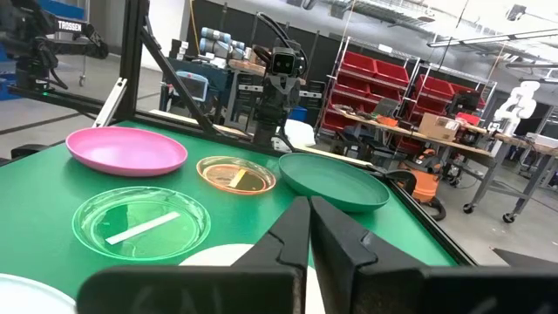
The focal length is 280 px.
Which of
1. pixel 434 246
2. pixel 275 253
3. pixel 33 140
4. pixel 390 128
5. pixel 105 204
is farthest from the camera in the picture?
pixel 390 128

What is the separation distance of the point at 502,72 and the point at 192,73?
506.2 cm

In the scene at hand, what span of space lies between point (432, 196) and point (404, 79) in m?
1.75

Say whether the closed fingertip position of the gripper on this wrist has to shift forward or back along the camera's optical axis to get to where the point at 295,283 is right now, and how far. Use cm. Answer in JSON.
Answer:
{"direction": "back", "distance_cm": 7.4}

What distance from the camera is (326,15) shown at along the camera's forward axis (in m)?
4.42

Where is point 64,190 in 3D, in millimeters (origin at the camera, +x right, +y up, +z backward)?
(-289, -42, -374)

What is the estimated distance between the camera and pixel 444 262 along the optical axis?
459 millimetres

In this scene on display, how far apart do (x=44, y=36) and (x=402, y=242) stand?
0.90 meters

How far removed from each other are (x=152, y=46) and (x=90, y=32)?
13.10 inches

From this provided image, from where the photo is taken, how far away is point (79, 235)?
302mm

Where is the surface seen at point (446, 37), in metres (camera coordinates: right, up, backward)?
(2.673, 1.944, -4.518)

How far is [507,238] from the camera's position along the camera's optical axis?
108.67 inches

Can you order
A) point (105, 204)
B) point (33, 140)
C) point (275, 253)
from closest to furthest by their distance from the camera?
point (275, 253) < point (105, 204) < point (33, 140)

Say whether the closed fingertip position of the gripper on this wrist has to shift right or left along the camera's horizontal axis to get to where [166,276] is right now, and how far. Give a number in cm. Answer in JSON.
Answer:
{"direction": "left", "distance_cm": 2.5}

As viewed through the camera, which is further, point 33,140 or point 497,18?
point 497,18

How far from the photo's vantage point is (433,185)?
291.1cm

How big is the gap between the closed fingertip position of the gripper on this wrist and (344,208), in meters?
0.43

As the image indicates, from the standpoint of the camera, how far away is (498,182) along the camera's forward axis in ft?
10.54

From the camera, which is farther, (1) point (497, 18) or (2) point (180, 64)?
(1) point (497, 18)

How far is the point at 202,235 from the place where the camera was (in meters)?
0.36

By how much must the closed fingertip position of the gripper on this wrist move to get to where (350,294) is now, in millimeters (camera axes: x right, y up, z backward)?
(5, -12, 46)

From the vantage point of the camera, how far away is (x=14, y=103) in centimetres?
260.7

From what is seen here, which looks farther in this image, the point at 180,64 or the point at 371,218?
the point at 180,64

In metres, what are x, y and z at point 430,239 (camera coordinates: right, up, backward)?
(0.277, -0.150, -0.522)

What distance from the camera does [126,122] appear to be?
2.265 feet

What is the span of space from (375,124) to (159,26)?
3093mm

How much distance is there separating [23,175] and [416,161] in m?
3.17
